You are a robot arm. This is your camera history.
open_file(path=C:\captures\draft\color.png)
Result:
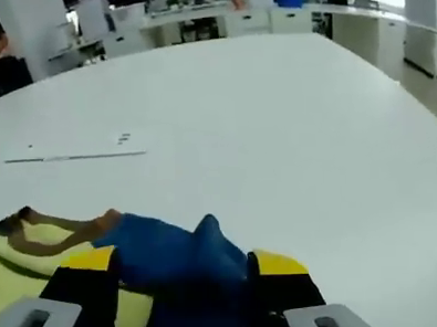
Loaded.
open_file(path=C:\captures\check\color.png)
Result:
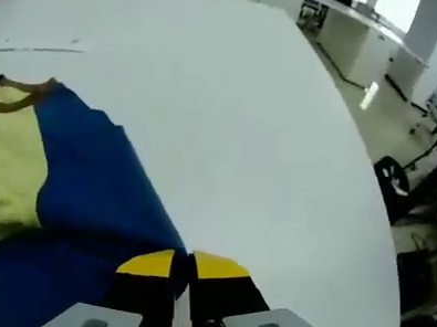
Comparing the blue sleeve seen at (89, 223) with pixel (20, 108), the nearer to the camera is the blue sleeve seen at (89, 223).
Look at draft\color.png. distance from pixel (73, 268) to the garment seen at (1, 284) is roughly 6.4 inches
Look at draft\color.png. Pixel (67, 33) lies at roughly 68.3 inches from the camera.
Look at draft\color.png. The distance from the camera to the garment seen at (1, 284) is 4.9 inches.
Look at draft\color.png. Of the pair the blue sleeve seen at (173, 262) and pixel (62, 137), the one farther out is pixel (62, 137).
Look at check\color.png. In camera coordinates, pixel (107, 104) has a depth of 9.5 inches.
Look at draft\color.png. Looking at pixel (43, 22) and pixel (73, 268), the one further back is pixel (43, 22).
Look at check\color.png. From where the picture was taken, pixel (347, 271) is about 7.1 inches away.
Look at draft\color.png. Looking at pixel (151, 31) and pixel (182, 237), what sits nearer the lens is pixel (182, 237).
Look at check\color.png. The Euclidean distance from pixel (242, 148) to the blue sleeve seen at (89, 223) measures 6.4 inches.
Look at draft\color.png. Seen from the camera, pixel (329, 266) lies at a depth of 5.7 inches.
